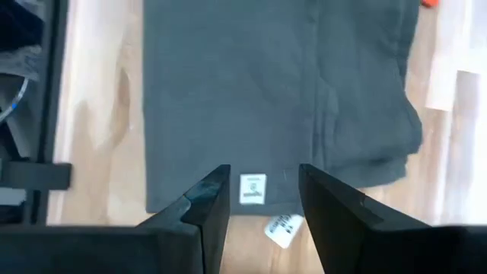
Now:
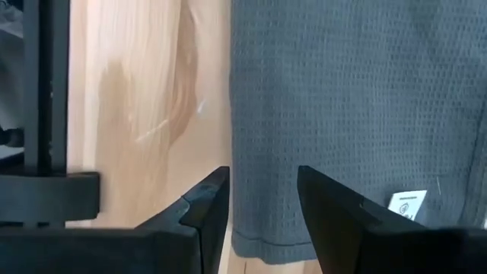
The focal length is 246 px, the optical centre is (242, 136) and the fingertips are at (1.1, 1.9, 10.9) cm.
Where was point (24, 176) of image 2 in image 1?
[29, 163]
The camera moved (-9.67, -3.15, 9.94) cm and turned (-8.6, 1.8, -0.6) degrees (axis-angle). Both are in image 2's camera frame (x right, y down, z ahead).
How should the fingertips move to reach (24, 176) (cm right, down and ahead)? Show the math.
Same point in image 1: (29, 163)
Lens distortion: small
Without the rotation = (29, 163) rotated by (8.6, -1.8, 0.6) degrees = (16, 124)
Disparity in y = 124 - 176 = -52 px
Pixels from centre = 124 - 136 = -12 px
Depth = (focal length × move down - pixels from centre × move ahead) / disparity = (246 × (-3.15) - (-12) × 9.94) / (-52) = (-774.9 - (-119.28)) / (-52) = -655.62 / (-52) = 12.6 cm
Right of the camera = (x - centre x) × depth / focal length = (24 - 242) × 12.6 / 246 = -11.2 cm
Down from the camera = (y - centre y) × depth / focal length = (176 - 136) × 12.6 / 246 = 2.0 cm
From the fingertips = (right, down, depth) - fingertips = (-11.2, 2.0, 12.6) - (1.1, 1.9, 10.9) = (-12.3, 0.1, 1.7) cm
Is that point where the fingertips would close? no
